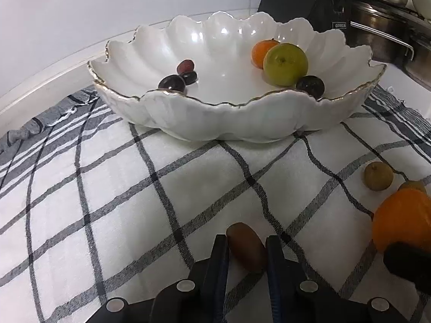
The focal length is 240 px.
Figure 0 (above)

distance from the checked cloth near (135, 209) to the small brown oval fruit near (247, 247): 8 centimeters
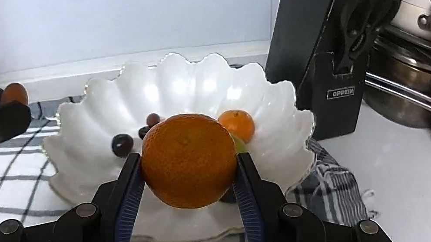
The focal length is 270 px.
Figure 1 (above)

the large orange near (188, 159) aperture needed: 4 centimeters
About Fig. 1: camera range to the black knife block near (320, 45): 26 centimeters
